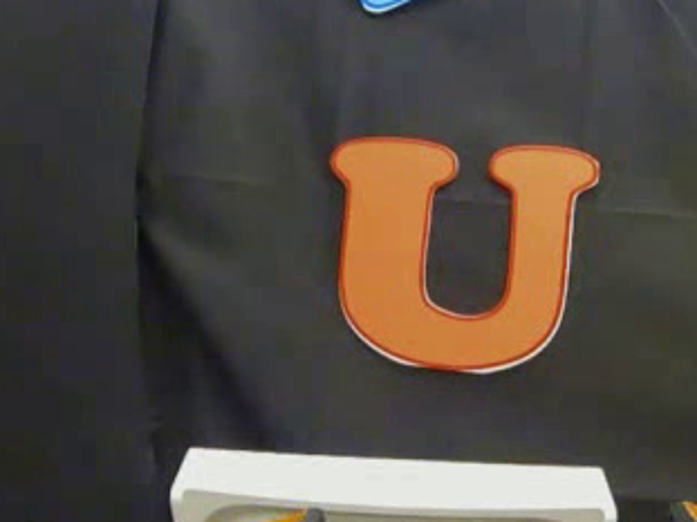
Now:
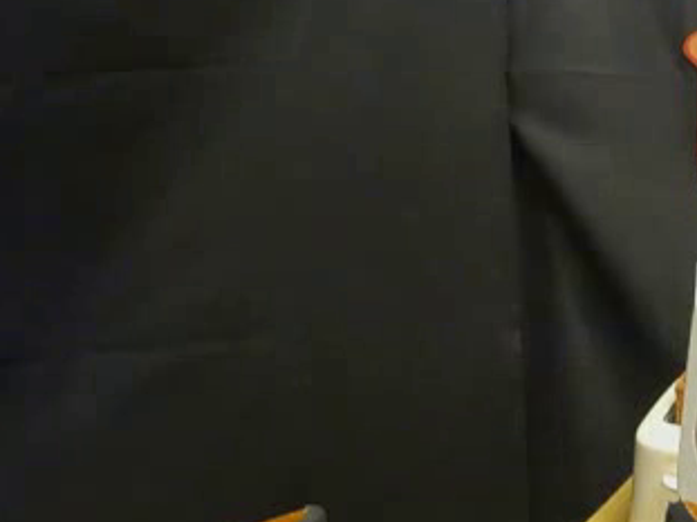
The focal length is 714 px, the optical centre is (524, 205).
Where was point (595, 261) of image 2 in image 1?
[229, 381]
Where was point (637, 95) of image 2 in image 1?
[277, 208]
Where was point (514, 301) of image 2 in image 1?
[147, 421]
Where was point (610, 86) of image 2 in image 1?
[248, 196]
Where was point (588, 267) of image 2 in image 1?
[223, 387]
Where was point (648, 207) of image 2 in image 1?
[281, 329]
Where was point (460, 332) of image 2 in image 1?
[86, 454]
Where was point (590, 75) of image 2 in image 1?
[229, 180]
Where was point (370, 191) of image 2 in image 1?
out of view
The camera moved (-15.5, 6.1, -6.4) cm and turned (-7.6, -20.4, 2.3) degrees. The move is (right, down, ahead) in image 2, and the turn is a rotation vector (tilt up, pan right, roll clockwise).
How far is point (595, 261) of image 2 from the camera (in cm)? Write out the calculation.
Match in image 1: (229, 381)
Lens distortion: too large to triangulate
Depth by eye ≈ 101.4 cm
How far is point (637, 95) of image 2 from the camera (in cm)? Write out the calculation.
Match in image 1: (277, 208)
Lens distortion: too large to triangulate
Depth by eye ≈ 97.6 cm
